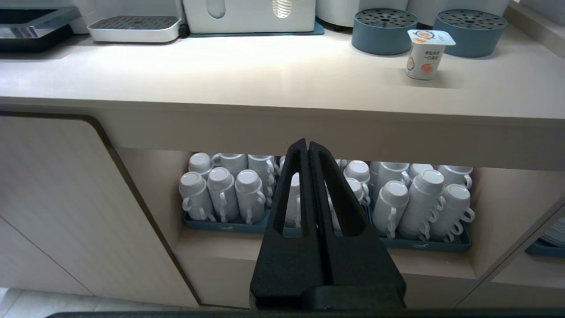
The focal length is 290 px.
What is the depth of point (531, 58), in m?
0.521
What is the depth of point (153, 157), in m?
0.657
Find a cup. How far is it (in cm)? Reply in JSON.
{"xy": [424, 55], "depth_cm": 44.3}
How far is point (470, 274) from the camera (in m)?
0.733
